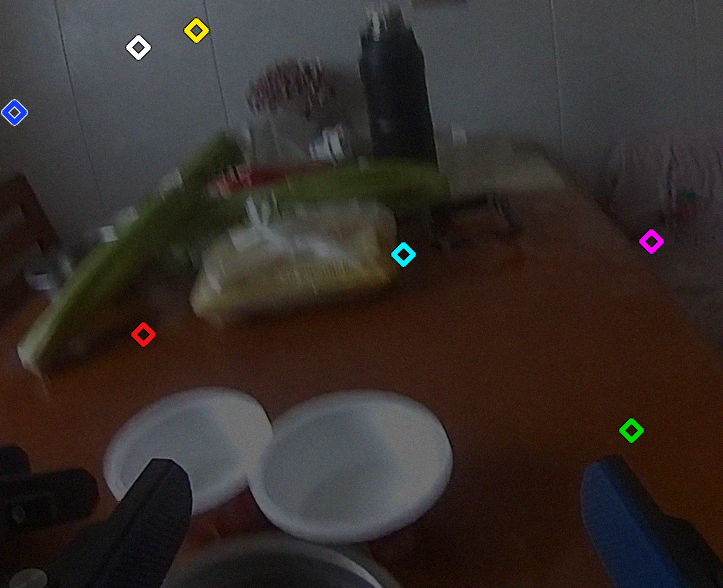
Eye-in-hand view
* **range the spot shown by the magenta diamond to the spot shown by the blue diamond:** 66.7 inches
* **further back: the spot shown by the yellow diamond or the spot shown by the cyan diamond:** the spot shown by the yellow diamond
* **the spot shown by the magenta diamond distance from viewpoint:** 47.6 inches
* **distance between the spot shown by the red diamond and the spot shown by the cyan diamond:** 12.8 inches
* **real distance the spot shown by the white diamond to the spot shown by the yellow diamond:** 6.2 inches
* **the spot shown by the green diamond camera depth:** 13.5 inches
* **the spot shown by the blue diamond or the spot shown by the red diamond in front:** the spot shown by the red diamond
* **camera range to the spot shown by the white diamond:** 47.0 inches
